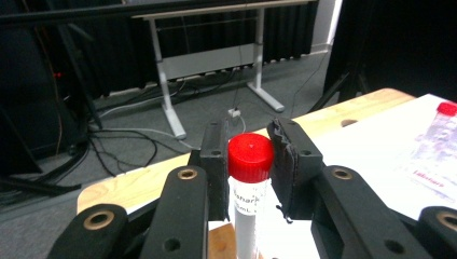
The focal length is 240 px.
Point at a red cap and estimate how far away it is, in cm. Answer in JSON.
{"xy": [249, 146], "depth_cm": 9.1}
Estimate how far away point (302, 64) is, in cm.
247.5
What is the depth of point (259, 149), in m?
0.090
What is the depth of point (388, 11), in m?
1.218
